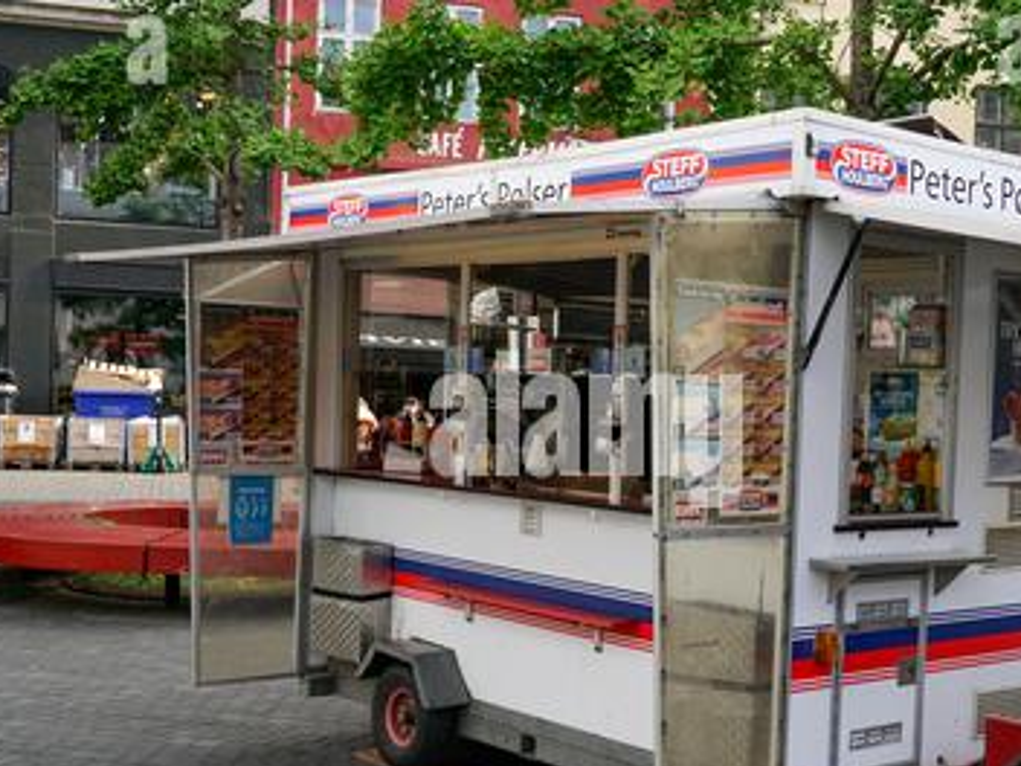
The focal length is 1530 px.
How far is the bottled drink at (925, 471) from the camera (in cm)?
611.3
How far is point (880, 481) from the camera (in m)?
5.957
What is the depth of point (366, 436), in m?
7.793
